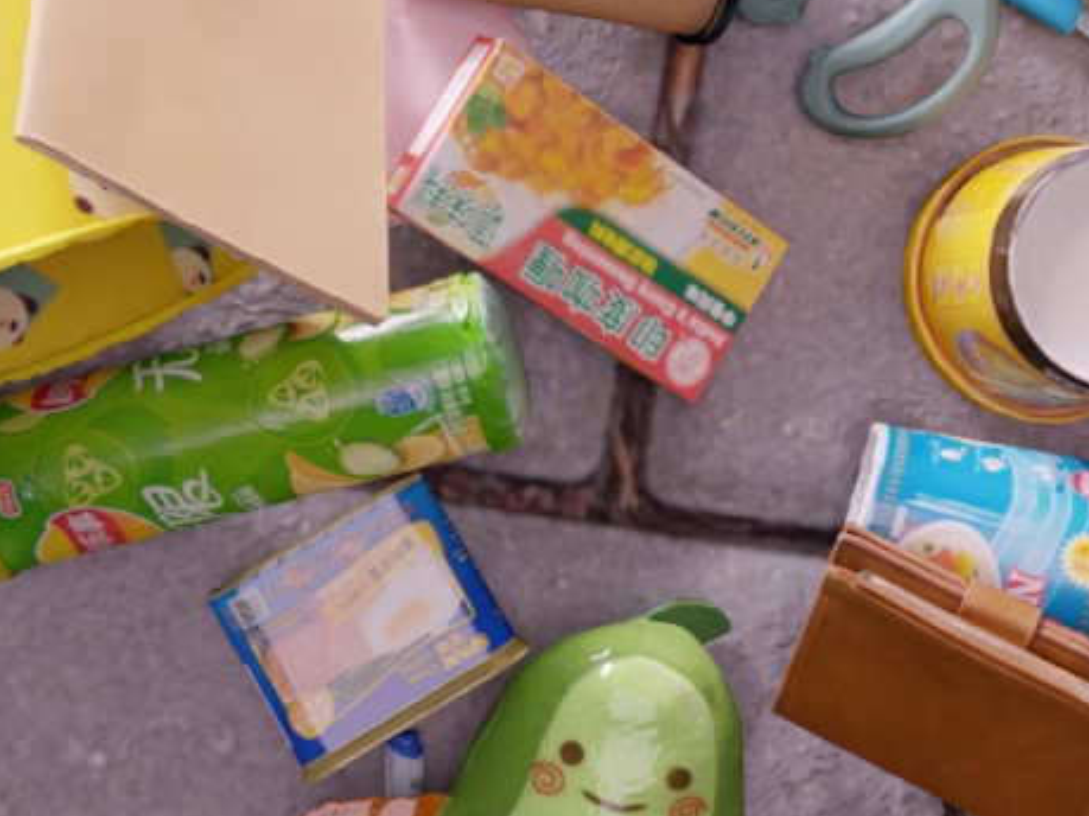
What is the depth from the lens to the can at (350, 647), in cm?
85.4
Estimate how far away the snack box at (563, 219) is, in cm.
85.6
